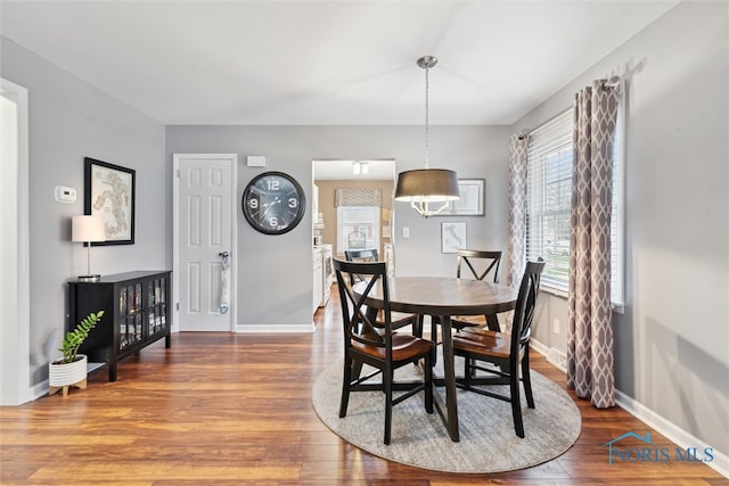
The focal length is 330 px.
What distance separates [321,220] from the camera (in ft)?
22.9

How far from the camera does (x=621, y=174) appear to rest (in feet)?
7.18

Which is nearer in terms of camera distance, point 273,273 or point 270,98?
point 270,98

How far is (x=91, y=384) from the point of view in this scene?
8.33ft

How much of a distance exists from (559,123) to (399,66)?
61.0 inches

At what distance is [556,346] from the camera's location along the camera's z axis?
116 inches

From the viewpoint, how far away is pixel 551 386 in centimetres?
244

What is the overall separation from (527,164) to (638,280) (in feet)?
5.63

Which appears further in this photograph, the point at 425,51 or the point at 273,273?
the point at 273,273

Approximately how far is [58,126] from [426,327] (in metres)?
3.92

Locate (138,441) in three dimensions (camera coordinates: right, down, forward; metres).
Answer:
(-1.27, 1.11, 1.84)

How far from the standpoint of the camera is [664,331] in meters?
1.90

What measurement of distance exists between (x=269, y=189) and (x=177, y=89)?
1.32 metres

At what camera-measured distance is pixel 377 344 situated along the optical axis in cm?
188

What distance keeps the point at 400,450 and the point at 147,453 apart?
1334mm

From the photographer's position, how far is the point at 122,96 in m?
3.06

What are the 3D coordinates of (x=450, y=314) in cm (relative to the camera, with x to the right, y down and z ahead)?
(46, 38, 174)

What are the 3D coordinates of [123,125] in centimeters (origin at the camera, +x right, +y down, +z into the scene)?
(-236, -115, 321)

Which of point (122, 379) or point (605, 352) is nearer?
point (605, 352)

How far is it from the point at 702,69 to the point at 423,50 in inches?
59.9

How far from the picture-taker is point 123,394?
7.79ft

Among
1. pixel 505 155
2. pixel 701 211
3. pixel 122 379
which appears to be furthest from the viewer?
pixel 505 155

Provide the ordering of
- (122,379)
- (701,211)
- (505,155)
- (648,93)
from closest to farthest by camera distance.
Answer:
(701,211) < (648,93) < (122,379) < (505,155)
